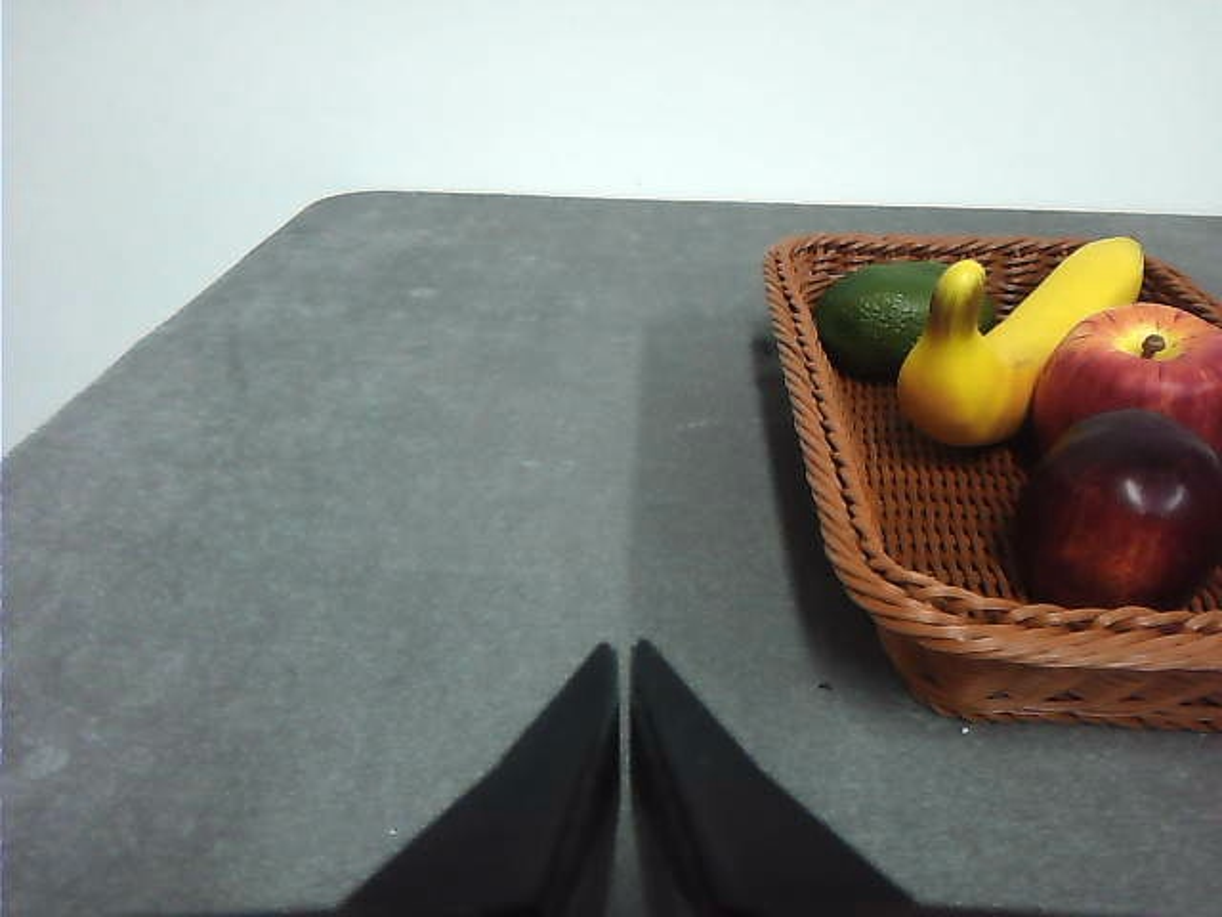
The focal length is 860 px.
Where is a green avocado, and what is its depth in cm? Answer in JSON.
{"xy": [883, 314], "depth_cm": 40.2}
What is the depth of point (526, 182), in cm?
69.8
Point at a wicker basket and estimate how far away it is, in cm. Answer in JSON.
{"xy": [860, 554], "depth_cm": 23.4}
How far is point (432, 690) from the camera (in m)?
0.270
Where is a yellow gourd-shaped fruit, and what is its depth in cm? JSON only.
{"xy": [963, 373], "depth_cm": 31.8}
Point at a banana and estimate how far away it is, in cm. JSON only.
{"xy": [1072, 298], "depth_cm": 37.6}
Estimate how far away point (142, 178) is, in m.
0.701
